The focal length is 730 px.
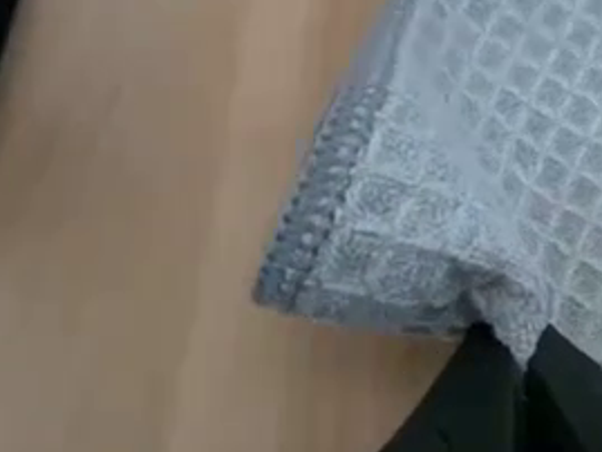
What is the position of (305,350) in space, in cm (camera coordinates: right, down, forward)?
(0.1, 2.2, 13.0)

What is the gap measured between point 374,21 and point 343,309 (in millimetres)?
66

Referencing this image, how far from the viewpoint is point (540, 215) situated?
126 mm

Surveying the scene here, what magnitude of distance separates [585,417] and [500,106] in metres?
0.079

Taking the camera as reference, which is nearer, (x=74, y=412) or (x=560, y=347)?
(x=560, y=347)

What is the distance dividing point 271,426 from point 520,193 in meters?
0.060

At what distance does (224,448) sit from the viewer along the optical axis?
127 mm

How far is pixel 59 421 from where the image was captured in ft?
0.441

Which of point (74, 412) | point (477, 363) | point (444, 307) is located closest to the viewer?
point (477, 363)

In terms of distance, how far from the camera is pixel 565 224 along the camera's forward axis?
4.93 inches

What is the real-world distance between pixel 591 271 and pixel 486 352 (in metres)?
0.046

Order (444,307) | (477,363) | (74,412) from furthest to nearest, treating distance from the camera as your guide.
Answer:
(74,412), (444,307), (477,363)

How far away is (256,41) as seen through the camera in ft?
0.508

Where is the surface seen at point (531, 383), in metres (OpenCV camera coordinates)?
(0.026, 0.018, 0.080)

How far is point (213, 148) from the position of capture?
14.8cm

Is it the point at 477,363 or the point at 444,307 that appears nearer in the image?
the point at 477,363

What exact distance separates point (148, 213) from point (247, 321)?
0.095 feet

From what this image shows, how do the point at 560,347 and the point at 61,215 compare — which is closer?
the point at 560,347

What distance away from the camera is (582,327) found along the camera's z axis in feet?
0.388

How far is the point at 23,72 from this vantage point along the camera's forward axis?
16.1 cm

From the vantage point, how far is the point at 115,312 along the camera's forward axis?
139mm

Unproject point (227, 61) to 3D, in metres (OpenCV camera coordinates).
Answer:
(-0.014, -0.033, 0.154)

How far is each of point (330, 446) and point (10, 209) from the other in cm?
7.6
